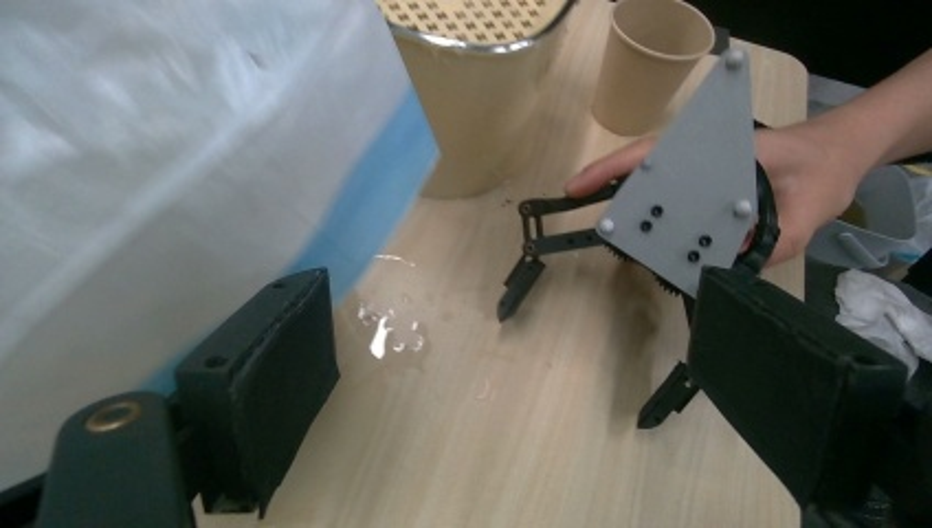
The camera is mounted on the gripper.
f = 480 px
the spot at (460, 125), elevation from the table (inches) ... 2.7
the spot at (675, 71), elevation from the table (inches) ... 2.6
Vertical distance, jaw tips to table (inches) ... 6.6
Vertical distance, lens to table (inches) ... 10.6
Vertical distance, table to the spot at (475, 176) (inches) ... 0.8
